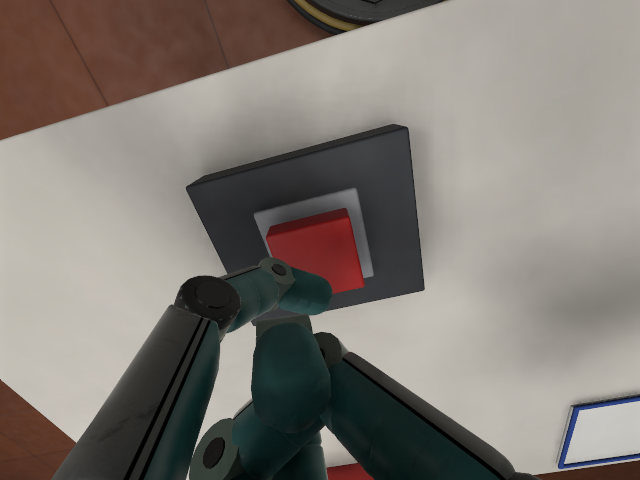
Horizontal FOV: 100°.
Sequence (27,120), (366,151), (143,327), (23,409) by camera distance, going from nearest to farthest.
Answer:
(366,151) → (143,327) → (27,120) → (23,409)

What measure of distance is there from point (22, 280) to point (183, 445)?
302 millimetres

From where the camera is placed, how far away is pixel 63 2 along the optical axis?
28.36 inches

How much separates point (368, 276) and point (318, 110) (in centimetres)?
12.1

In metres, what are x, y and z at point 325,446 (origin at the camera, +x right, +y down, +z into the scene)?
(0.007, 0.278, 0.362)

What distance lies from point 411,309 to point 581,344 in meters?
0.194

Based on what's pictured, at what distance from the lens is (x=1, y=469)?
1759 millimetres

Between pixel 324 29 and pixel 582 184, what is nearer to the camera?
pixel 582 184

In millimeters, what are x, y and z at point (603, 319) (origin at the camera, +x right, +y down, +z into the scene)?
(283, 79, 268)

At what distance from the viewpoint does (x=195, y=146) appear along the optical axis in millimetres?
189

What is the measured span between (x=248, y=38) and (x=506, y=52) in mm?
813

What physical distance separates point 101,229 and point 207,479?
0.727 feet

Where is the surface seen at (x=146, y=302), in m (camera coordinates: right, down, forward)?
(-0.161, 0.058, 0.249)

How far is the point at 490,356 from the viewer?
28.9 centimetres

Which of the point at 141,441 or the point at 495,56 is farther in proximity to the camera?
the point at 495,56

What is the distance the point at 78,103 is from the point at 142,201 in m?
0.952

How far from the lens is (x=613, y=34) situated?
164 millimetres

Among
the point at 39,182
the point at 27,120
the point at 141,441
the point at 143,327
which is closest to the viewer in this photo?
the point at 141,441

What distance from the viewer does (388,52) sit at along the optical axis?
166 millimetres

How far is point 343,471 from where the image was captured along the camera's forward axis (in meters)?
0.376

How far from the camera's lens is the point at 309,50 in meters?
0.165

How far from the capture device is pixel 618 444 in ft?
1.201

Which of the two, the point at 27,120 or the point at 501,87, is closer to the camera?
the point at 501,87
